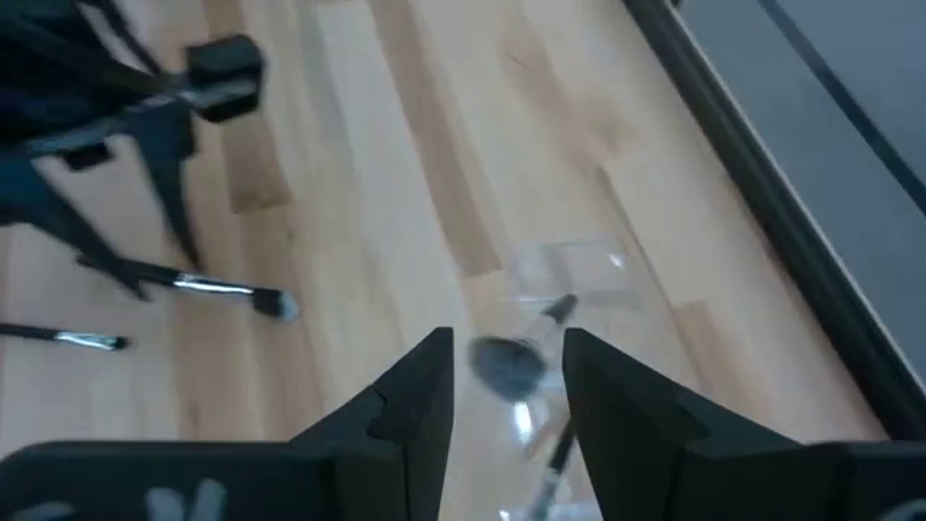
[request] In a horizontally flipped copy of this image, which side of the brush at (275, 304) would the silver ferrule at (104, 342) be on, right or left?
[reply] right
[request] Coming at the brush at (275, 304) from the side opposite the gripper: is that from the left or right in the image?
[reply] left
